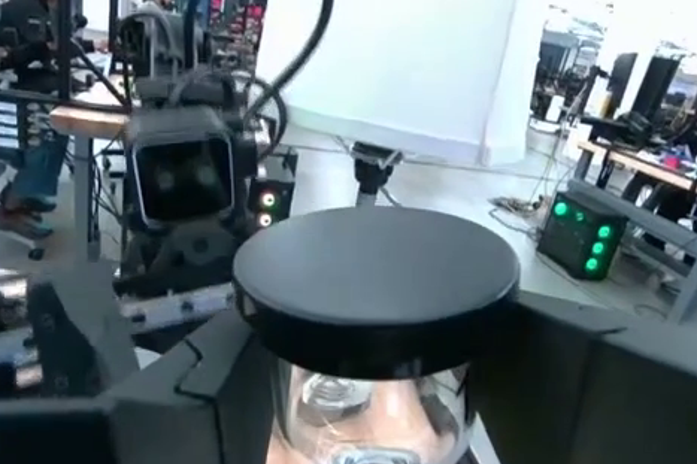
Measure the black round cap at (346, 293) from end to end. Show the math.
Actual size ~ 4.4 cm
Edges: (236, 293), (515, 293)
Size in the image = 515 - 236 = 279 px
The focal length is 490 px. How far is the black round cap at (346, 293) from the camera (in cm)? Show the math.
Depth = focal length * actual size / size in the image = 490 * 4.4 / 279 = 7.7 cm
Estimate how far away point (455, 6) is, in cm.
34.1
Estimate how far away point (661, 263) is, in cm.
305.6
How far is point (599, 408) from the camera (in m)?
0.057
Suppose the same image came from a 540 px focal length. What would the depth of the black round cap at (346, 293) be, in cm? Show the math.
Depth = focal length * actual size / size in the image = 540 * 4.4 / 279 = 8.5 cm
